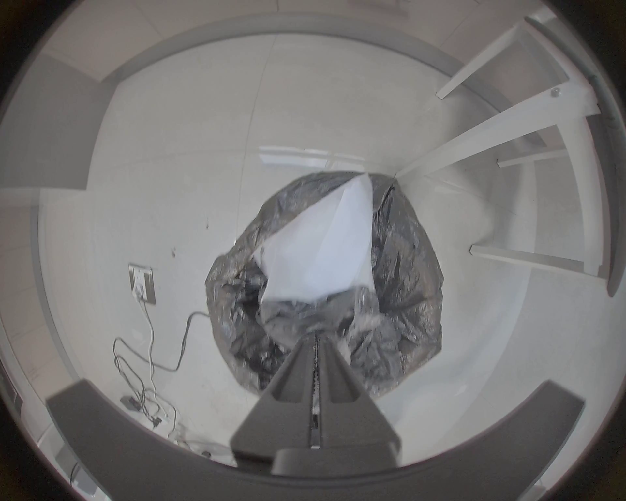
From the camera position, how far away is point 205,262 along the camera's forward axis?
1.234ft

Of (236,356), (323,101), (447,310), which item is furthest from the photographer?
(447,310)

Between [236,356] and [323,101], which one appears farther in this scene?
[323,101]

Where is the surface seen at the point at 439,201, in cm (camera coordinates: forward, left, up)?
(37.8, -34.5, 13.4)

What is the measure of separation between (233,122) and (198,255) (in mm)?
343

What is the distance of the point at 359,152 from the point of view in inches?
13.98

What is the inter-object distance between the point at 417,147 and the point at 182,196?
0.622 m

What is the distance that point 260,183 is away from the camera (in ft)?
1.176

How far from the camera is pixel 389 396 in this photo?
46.6cm

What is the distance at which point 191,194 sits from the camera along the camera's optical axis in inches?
13.88

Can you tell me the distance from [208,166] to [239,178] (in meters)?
0.094

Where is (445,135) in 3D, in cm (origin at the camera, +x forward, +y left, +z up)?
(34.8, -39.1, 33.7)

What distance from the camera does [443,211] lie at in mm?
383

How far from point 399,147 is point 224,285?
1.536ft

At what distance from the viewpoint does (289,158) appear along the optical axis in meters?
0.352

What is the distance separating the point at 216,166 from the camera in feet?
1.135

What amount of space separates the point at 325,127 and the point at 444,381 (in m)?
1.018

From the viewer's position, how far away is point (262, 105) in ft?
1.071

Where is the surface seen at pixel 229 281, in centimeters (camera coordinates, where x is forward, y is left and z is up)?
(12.2, 6.5, -2.4)

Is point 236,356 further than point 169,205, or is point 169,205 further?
point 169,205

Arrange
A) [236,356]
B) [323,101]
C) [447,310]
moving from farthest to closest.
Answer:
[447,310] > [323,101] > [236,356]

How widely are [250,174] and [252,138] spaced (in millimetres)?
90
